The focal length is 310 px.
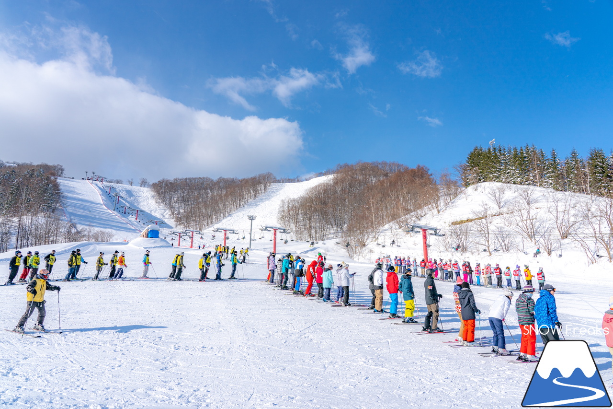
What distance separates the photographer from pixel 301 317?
9617mm

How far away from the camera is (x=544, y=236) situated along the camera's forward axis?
3194 centimetres

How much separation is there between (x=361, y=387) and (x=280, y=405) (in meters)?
1.38

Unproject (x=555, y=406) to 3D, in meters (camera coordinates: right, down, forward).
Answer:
(2.97, 2.41, 3.65)

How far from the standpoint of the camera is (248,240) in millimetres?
54844

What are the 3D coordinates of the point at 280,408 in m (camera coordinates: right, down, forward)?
(-0.33, 2.66, 4.00)

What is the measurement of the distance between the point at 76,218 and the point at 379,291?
7510 cm

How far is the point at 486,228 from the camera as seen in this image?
3594 cm

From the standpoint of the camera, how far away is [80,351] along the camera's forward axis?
5.95 metres

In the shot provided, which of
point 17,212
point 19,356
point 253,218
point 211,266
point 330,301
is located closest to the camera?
point 19,356

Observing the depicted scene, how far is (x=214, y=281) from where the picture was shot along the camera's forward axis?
17906 millimetres

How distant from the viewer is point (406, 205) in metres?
56.7

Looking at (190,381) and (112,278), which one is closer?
(190,381)

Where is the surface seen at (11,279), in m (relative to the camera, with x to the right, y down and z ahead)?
(-14.00, 3.54, 14.51)

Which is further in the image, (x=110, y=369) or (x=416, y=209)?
(x=416, y=209)

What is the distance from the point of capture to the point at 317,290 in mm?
15703

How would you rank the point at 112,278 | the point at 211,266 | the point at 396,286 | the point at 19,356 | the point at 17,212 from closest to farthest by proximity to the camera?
the point at 19,356
the point at 396,286
the point at 112,278
the point at 211,266
the point at 17,212

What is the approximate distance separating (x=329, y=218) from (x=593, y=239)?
4553 cm

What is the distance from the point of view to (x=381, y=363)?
5828 mm

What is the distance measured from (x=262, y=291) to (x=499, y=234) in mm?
32002

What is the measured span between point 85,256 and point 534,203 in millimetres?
51417

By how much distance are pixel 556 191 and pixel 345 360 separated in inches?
1950
